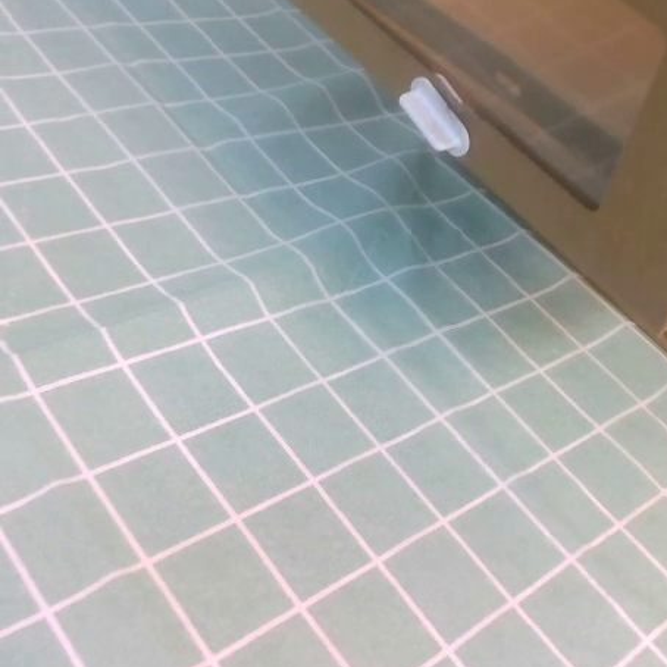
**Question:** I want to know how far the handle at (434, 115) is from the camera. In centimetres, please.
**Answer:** Approximately 36.1 centimetres.

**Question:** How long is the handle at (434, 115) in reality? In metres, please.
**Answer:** Approximately 0.038 metres.

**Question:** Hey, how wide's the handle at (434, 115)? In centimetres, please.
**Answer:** Approximately 1.5 centimetres.

